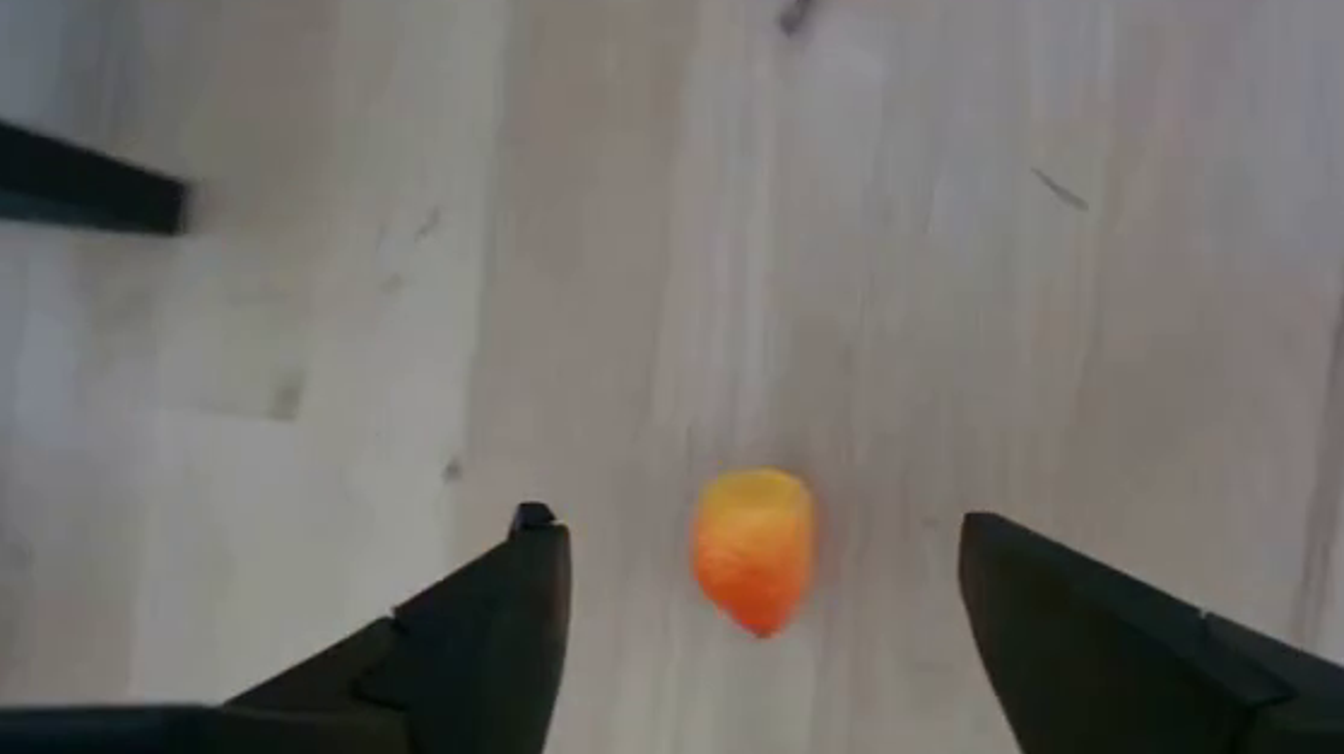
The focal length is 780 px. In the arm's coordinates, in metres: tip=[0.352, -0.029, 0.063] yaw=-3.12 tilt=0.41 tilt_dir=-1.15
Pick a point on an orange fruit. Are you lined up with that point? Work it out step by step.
Orange fruit: pixel (757, 502)
Where the gripper would land: (780, 506)
Gap right in the image ~ -0.005 m
Gap up in the image ~ 0.001 m
Image right, in the arm's axes = (cos(yaw), sin(yaw)) = (cos(-3.12), sin(-3.12)) = (-1.000, -0.022)
Image up, in the arm's axes = (-sin(yaw), cos(yaw)) = (0.022, -1.000)
Move = gap right * image right + gap up * image up = -0.005 * (-1.000, -0.022) + 0.001 * (0.022, -1.000) = (0.005, -0.001) m
Target = tip + move = (0.352, -0.029) + (0.005, -0.001) = (0.357, -0.030) m
Distance to move = sqrt(0.005**2 + (-0.001)**2) = 0.005 m
Lined up (within 0.02 m)? 0.005 < 0.02, so yes
